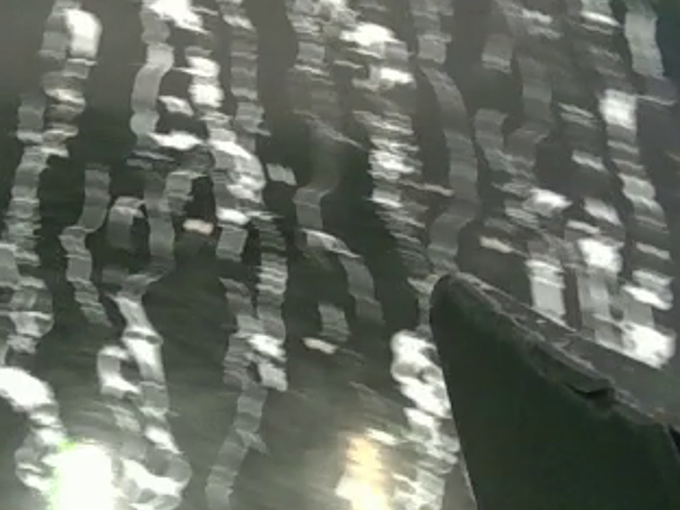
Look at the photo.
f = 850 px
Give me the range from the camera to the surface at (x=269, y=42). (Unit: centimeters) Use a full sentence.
The depth at the surface at (x=269, y=42) is 48.5 cm.
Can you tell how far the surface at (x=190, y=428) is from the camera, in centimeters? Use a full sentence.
The surface at (x=190, y=428) appears at a camera distance of 41.5 cm.
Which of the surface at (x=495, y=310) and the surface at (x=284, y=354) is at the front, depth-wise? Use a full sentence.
Of the surface at (x=495, y=310) and the surface at (x=284, y=354), nearest the camera position is the surface at (x=495, y=310).
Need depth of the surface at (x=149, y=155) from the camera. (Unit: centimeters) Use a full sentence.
From the look of it, the surface at (x=149, y=155) is 43.5 cm from the camera.
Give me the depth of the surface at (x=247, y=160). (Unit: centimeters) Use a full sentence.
The z-distance from the camera to the surface at (x=247, y=160) is 46.2 cm.
